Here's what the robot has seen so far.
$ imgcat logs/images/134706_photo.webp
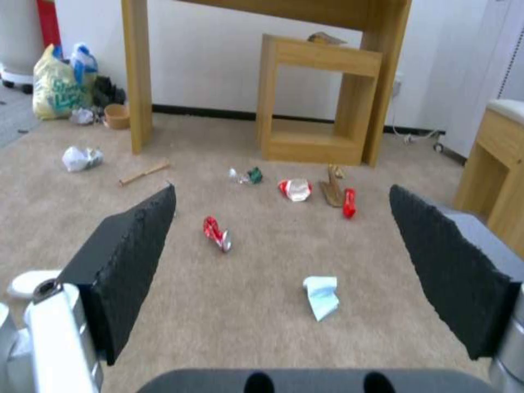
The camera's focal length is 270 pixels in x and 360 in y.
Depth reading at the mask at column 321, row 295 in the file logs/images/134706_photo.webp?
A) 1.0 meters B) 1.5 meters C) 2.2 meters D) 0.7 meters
D) 0.7 meters
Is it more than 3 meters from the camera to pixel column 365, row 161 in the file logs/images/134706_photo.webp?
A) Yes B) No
B) No
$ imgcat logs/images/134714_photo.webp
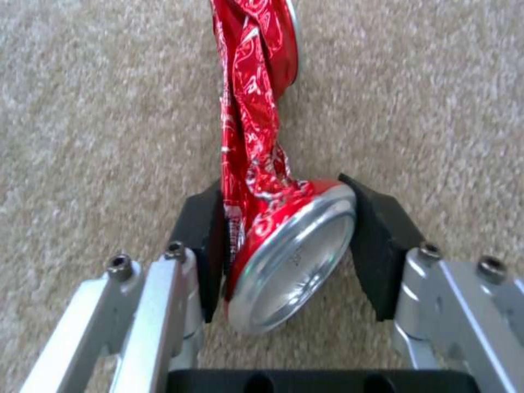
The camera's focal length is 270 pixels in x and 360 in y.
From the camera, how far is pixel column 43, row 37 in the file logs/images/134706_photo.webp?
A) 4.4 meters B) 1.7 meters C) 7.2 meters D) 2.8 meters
B) 1.7 meters
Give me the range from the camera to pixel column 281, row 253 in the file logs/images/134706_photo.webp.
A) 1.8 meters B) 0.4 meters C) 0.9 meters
C) 0.9 meters
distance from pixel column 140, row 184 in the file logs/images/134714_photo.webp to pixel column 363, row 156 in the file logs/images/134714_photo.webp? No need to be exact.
0.1 meters
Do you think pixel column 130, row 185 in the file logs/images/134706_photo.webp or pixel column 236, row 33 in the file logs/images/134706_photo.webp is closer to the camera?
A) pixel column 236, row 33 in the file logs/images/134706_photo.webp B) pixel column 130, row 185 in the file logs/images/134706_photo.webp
B) pixel column 130, row 185 in the file logs/images/134706_photo.webp
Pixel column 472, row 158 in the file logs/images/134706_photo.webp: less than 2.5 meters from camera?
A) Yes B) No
A) Yes
